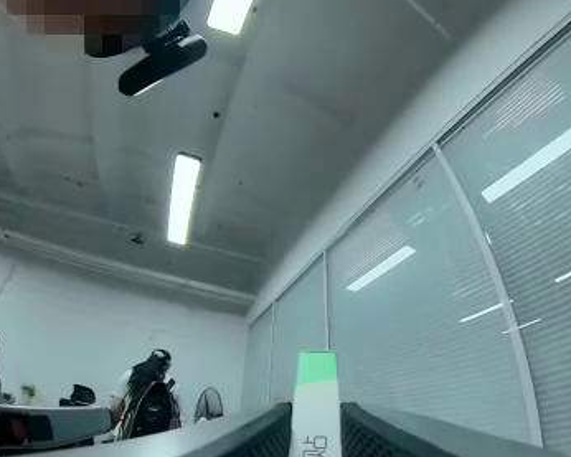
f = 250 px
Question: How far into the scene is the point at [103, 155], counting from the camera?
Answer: About 344.4cm from the camera.

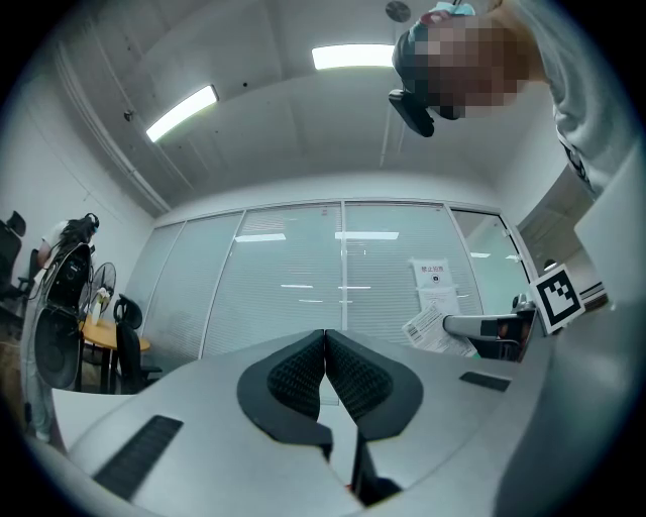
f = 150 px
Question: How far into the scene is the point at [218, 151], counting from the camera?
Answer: About 230.3cm from the camera.

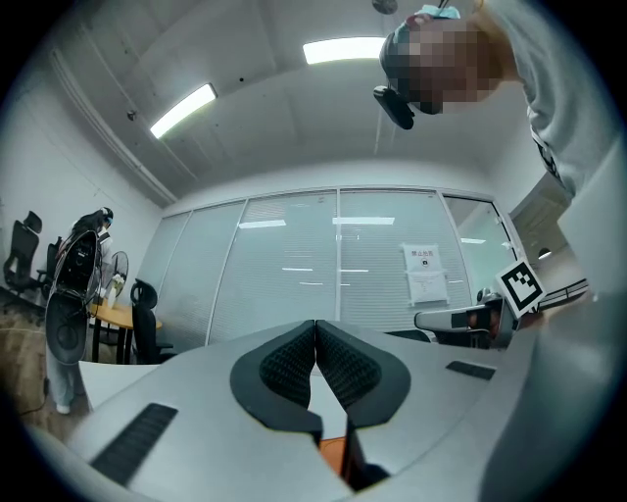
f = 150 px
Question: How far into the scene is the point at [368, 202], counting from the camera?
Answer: About 152.9cm from the camera.

